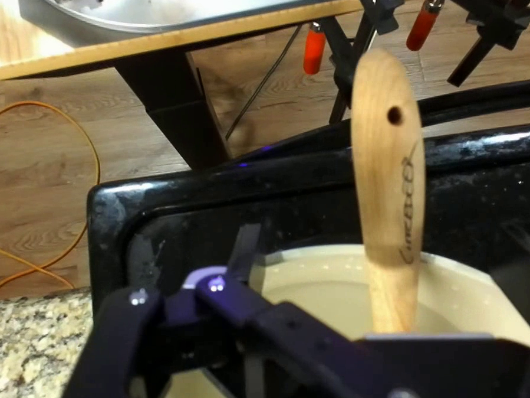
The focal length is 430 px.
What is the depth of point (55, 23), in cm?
32.5
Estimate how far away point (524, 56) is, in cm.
134.5
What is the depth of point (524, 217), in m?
0.29
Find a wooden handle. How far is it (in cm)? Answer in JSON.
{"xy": [385, 121], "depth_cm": 13.2}
